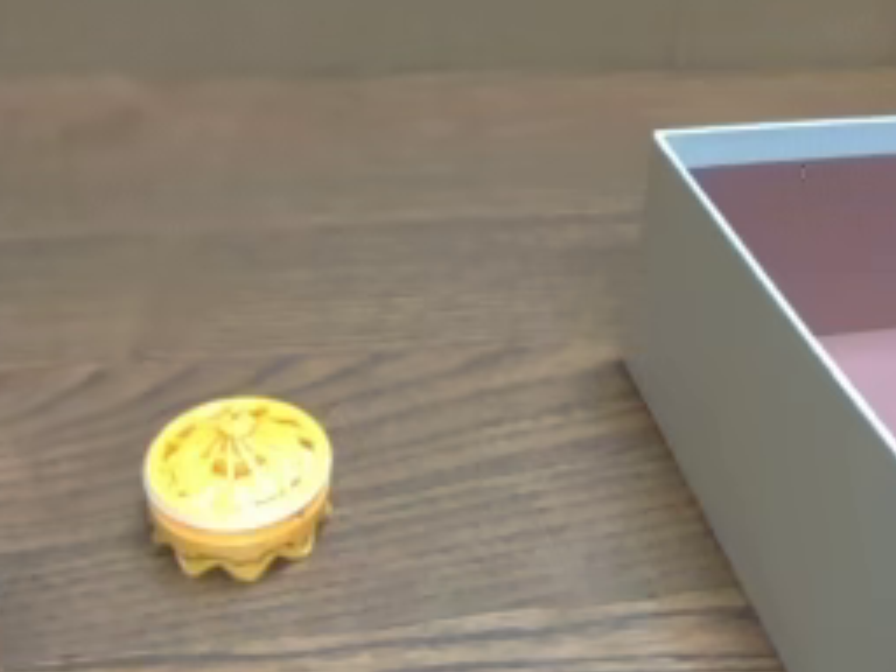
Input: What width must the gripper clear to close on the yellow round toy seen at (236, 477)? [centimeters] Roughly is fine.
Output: approximately 5cm
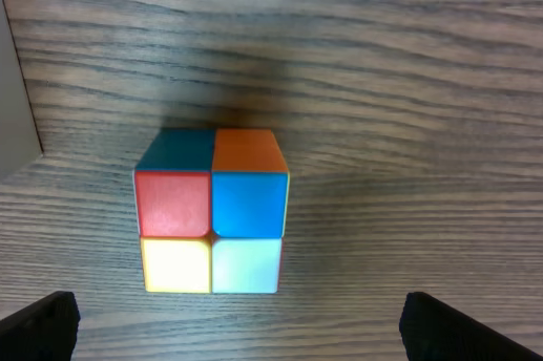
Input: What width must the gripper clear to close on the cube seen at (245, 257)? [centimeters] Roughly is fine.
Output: approximately 2cm
